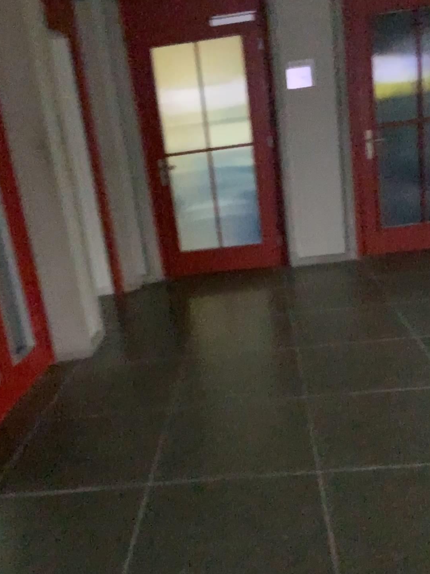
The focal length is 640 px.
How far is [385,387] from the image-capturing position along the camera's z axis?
3.14 metres

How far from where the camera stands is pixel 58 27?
4547 mm

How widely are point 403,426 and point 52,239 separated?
234cm

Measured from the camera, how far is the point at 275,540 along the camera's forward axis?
7.04ft

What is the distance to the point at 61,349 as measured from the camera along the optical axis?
13.4 feet

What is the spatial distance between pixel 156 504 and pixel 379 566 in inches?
34.1

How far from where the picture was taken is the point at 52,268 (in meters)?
3.95

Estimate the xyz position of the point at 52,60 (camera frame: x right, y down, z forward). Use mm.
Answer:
(-1060, -1476, 4188)

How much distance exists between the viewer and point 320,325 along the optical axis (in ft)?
13.4

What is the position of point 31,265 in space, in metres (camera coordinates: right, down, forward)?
(-1.12, -0.13, 3.91)

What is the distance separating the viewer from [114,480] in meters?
2.63

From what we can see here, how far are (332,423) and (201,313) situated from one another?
75.9 inches

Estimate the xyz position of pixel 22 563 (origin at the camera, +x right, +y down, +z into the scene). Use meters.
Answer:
(-0.66, 0.95, 2.18)

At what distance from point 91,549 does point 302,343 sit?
1.97m

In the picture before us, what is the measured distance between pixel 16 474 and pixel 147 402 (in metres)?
0.79

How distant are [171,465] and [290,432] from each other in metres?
0.55

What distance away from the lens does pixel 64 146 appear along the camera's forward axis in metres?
4.23

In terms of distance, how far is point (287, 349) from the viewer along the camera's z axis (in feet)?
12.4
